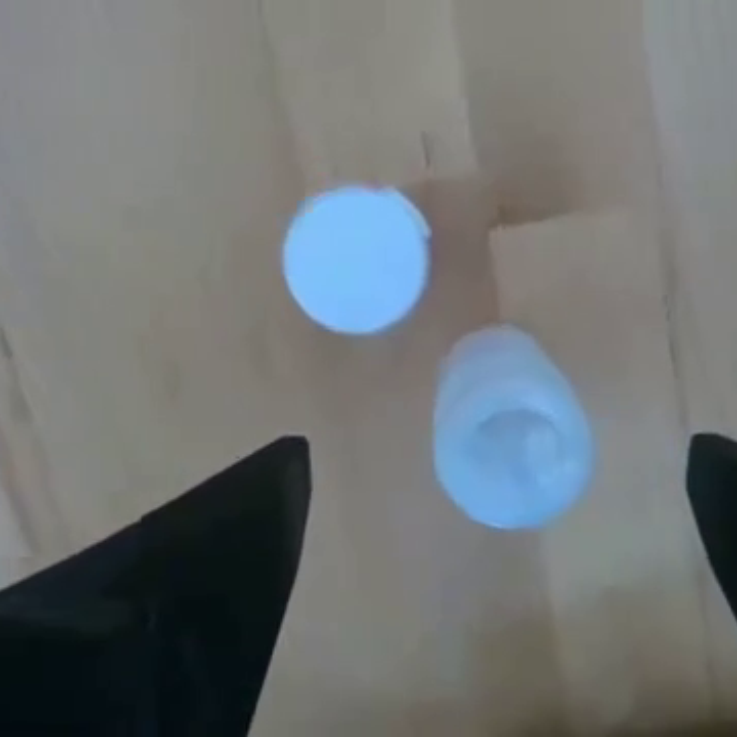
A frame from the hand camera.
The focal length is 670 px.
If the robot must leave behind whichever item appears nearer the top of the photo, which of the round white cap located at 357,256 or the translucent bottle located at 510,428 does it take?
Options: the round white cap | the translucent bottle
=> the translucent bottle
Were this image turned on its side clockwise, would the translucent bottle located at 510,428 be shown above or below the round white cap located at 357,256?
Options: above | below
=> below
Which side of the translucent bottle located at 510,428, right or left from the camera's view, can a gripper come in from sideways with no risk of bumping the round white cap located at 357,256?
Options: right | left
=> right
